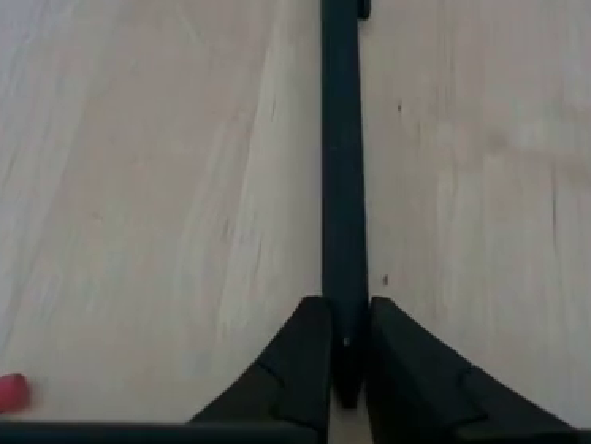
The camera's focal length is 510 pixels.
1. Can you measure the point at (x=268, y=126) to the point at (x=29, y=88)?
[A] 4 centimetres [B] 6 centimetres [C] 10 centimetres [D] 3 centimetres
B
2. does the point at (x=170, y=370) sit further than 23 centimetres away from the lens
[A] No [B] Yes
A
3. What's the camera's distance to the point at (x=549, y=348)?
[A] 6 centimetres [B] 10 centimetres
B
